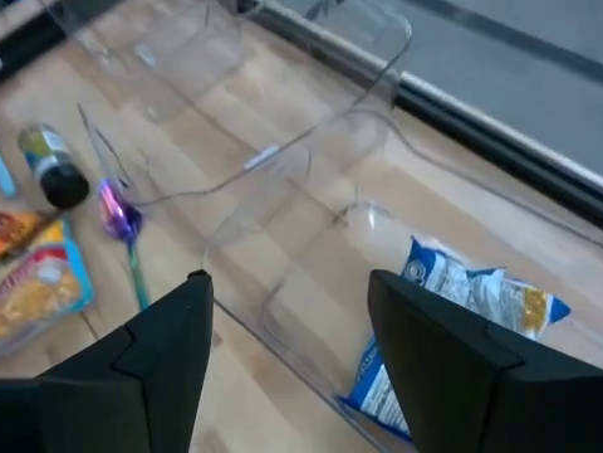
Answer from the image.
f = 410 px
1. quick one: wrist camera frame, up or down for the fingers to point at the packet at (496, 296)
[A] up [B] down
[B]
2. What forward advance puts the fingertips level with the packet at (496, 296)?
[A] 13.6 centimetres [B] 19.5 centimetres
[A]
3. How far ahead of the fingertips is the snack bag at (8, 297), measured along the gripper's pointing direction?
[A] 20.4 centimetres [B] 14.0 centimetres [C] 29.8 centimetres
[A]
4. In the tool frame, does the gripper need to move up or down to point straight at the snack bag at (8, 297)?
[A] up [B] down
[B]
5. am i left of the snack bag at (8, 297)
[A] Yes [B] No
[B]
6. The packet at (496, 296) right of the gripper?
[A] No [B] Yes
[B]
